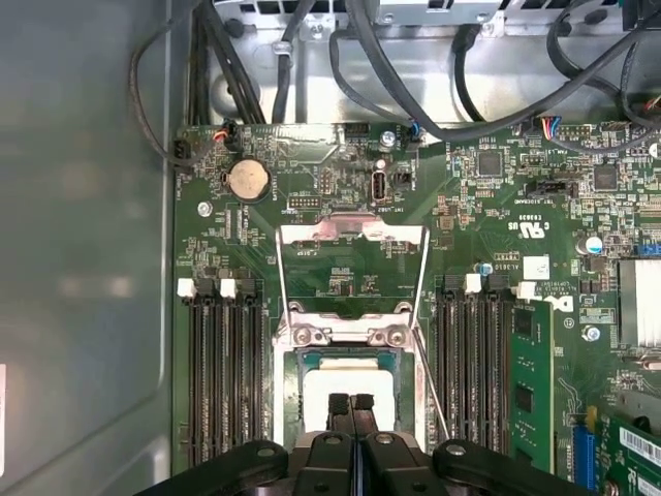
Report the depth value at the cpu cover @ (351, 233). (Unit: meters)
It's roughly 0.208 meters from the lens.
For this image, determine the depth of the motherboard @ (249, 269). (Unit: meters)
Estimated at 0.209 meters.
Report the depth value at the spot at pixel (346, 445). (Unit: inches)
I'd estimate 4.2 inches.
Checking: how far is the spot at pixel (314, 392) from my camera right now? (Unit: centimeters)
Approximately 19.8 centimeters.
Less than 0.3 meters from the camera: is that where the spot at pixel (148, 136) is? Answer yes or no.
yes
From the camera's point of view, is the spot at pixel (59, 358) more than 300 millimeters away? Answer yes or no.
no
